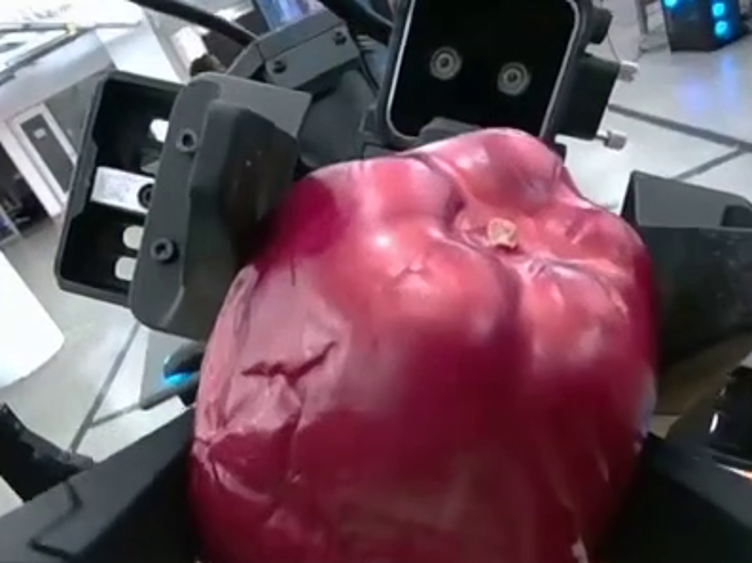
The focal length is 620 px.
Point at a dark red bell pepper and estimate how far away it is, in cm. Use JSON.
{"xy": [425, 400], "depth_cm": 6.8}
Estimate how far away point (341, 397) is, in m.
0.070
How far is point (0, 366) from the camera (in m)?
3.675
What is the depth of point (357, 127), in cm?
21.6
